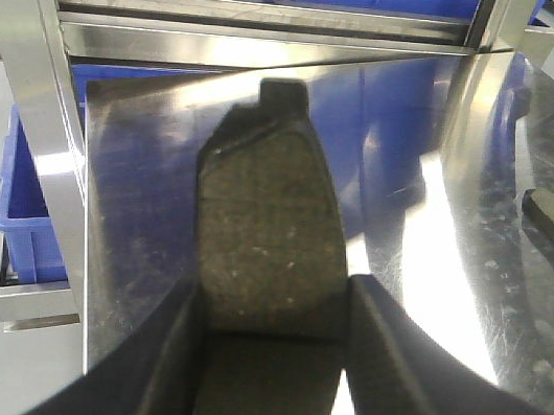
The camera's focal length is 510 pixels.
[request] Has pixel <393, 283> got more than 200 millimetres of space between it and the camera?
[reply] yes
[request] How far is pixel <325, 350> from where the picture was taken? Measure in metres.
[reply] approx. 0.118 metres
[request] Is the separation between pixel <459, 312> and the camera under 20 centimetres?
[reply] no
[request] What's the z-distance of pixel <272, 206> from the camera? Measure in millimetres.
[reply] approx. 110 millimetres
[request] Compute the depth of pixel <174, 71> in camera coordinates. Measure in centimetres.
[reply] approx. 64.1 centimetres
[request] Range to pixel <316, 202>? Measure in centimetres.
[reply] approx. 10.9 centimetres
